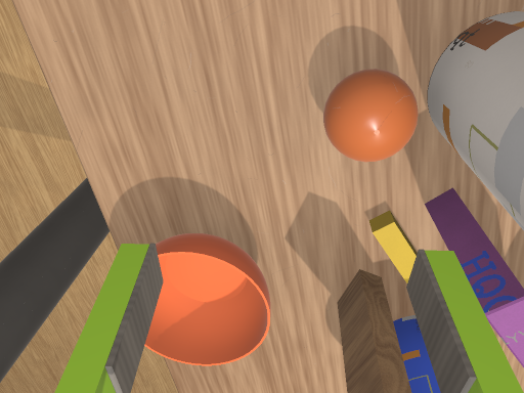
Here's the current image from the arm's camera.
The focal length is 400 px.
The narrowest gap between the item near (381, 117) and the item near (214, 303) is 3.1 inches.
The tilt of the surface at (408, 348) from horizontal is 84°.
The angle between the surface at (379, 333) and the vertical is 0°.
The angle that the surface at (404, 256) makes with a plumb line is 90°.
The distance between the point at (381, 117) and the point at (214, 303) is 6.8 inches.
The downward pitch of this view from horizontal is 60°.
